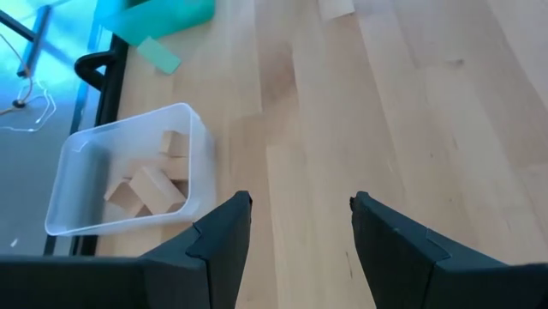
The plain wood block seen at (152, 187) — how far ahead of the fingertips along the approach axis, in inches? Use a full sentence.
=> The gripper's remaining advance to be level with the plain wood block seen at (152, 187) is 7.6 inches.
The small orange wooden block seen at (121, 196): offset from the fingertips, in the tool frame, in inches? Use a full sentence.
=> In the end effector's own frame, reaching the small orange wooden block seen at (121, 196) takes a move of 8.2 inches to the left, 4.3 inches down and 8.5 inches forward.
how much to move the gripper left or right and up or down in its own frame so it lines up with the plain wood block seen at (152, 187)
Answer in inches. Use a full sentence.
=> The sideways and vertical offset from the gripper's axis to the plain wood block seen at (152, 187) is 6.1 inches to the left and 3.4 inches down.
